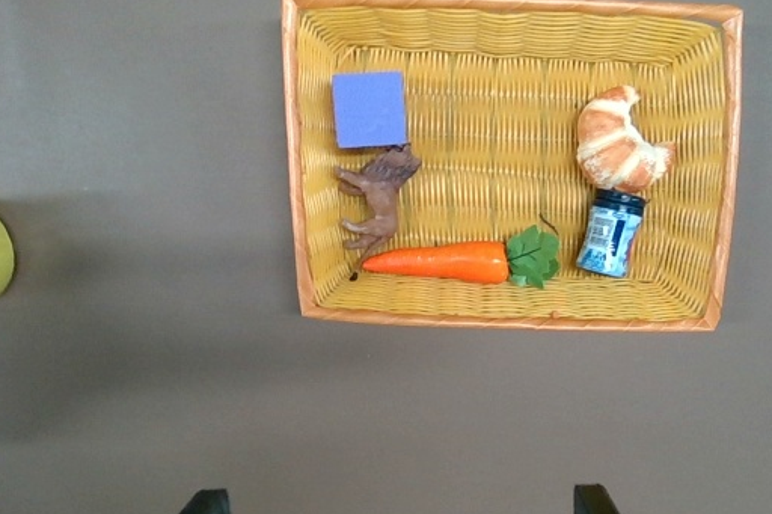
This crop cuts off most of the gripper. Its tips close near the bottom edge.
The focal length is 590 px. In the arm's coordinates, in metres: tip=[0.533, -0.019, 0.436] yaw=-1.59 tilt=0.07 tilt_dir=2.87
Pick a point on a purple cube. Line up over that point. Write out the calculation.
Purple cube: pixel (368, 110)
Going straight down, the gripper lands at: (435, 266)
Gap right in the image ≈ -0.055 m
Gap up in the image ≈ 0.143 m
Image right, in the arm's axes = (cos(yaw), sin(yaw)) = (cos(-1.59), sin(-1.59)) = (-0.019, -1.000)
Image up, in the arm's axes = (-sin(yaw), cos(yaw)) = (1.000, -0.019)
Move = gap right × image right + gap up × image up = -0.055 × (-0.019, -1.000) + 0.143 × (1.000, -0.019) = (0.144, 0.052) m
New position = tip + move = (0.533, -0.019) + (0.144, 0.052) = (0.677, 0.033) m
Distance to move = √(0.144² + 0.052²) = 0.153 m
Already lined up (within 0.02 m)? 0.153 ≥ 0.02, so no
